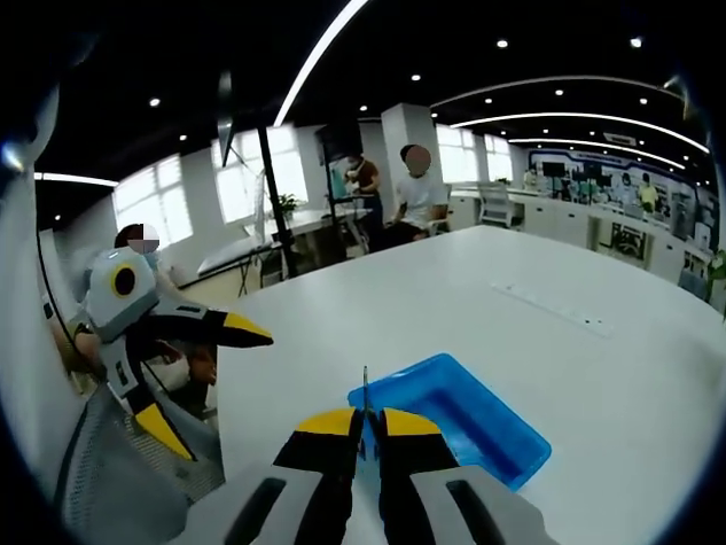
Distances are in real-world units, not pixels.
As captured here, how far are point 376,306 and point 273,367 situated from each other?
0.765 ft

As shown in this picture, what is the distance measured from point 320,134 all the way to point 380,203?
3.062 ft

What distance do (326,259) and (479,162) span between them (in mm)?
4764

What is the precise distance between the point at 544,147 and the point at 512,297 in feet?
23.407

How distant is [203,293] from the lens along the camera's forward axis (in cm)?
312.4

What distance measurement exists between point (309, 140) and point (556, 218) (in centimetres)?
406.0

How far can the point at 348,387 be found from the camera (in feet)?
0.953

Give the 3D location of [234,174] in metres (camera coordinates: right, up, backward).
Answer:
(-2.189, 1.703, -3.506)

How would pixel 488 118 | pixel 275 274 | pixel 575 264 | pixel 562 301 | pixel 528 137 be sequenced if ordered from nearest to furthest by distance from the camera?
pixel 562 301 → pixel 575 264 → pixel 275 274 → pixel 488 118 → pixel 528 137

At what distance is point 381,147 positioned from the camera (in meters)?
4.414

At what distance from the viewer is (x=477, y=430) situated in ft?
0.619

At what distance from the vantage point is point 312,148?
4.004 meters

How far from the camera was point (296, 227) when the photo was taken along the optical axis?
6.648 feet

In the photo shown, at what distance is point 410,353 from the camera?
33.4cm

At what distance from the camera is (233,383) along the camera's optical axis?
0.311 meters

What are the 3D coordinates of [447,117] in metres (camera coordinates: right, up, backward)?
(1.758, 3.319, -4.158)

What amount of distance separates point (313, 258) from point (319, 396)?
261.2 centimetres

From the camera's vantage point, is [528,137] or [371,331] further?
[528,137]

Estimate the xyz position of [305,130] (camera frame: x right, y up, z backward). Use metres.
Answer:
(-1.059, 2.649, -3.857)

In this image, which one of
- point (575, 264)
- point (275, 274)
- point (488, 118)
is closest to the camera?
point (575, 264)

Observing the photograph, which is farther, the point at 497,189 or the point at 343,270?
the point at 497,189

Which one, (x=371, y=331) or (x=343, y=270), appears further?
(x=343, y=270)

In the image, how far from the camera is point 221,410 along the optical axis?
0.258 meters
